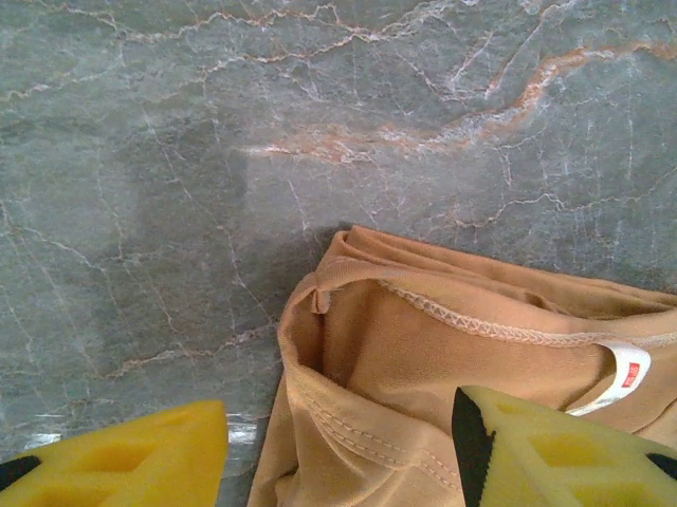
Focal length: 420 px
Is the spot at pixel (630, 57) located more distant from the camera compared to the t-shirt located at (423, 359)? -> Yes.
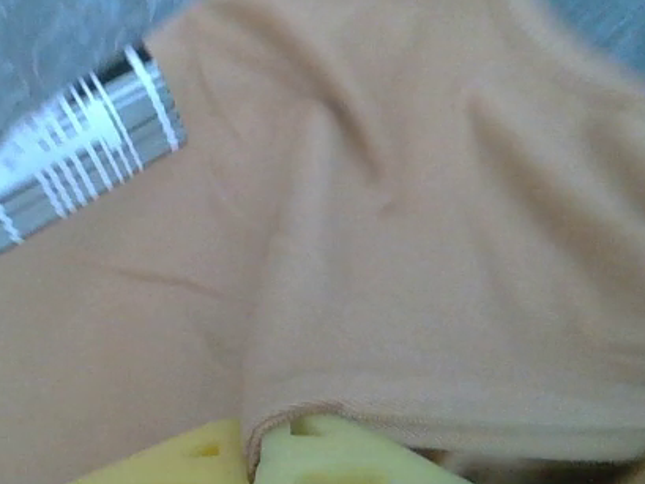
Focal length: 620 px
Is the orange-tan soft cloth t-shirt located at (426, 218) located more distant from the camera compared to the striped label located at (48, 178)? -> Yes.
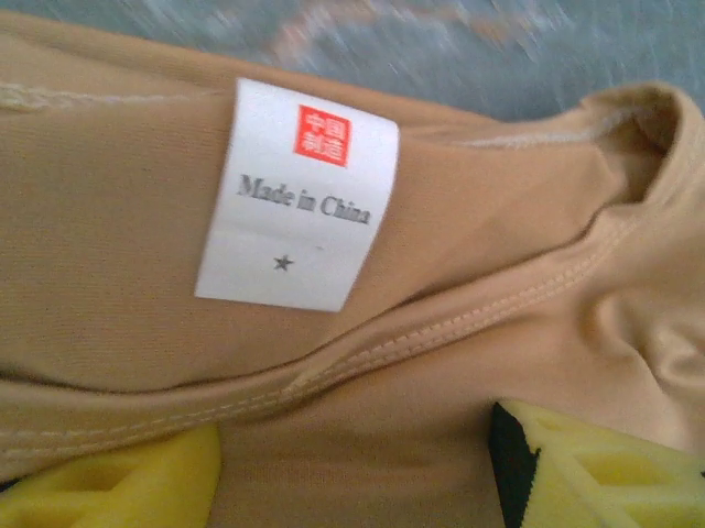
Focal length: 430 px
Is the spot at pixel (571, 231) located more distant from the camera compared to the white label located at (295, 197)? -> Yes.
